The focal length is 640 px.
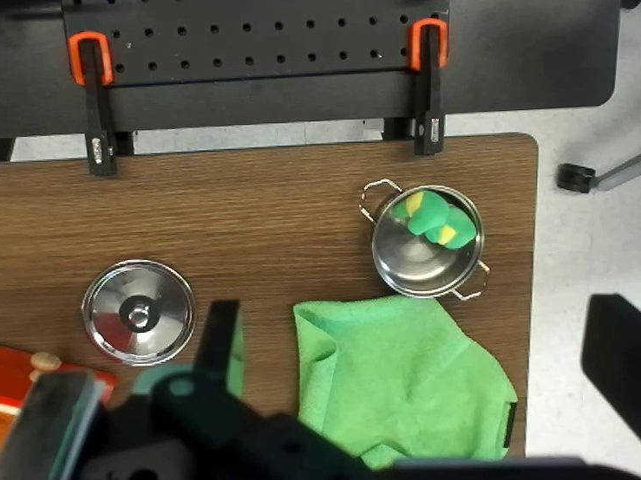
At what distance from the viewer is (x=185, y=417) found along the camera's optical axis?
10.4 cm

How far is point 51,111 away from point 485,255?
1.250 feet

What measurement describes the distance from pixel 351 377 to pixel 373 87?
0.817ft

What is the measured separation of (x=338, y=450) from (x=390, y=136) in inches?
19.37

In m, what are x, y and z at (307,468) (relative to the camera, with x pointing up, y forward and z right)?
(-0.031, 0.085, -0.002)

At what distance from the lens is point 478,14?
1.706ft

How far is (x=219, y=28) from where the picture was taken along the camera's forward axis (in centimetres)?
48.8

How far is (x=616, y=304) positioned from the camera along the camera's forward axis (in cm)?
14.9

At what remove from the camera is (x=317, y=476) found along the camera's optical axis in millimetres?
84

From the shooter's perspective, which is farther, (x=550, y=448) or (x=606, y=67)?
(x=550, y=448)

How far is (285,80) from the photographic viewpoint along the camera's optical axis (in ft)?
1.673

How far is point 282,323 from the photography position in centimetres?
55.8

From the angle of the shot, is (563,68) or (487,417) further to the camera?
(487,417)

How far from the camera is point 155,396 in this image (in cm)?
11.0

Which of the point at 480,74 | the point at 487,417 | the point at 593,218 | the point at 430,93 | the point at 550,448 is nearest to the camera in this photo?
the point at 430,93

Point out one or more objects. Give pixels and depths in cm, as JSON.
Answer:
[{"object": "green cloth", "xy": [405, 372], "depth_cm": 57.1}, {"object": "round metal lid", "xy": [139, 312], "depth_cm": 52.8}, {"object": "metal pot", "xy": [421, 257], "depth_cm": 54.1}, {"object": "drawer", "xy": [1, 373], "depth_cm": 48.7}]

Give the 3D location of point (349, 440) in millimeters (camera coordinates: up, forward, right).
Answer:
(-181, 570, 26)

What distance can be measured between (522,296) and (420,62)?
0.756 ft
